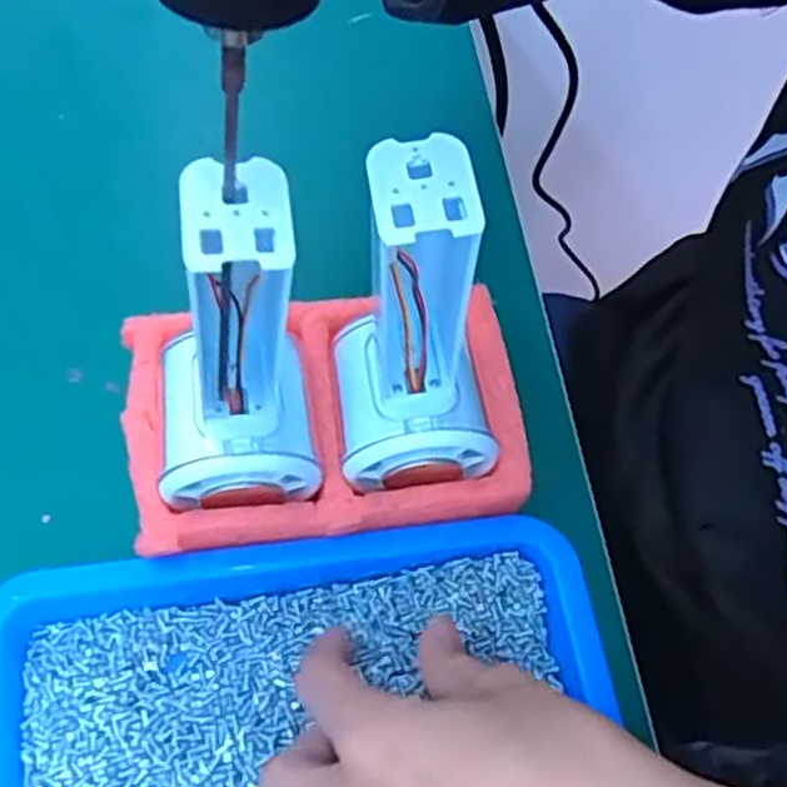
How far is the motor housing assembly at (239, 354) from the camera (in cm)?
25.7
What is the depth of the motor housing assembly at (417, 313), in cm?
26.1
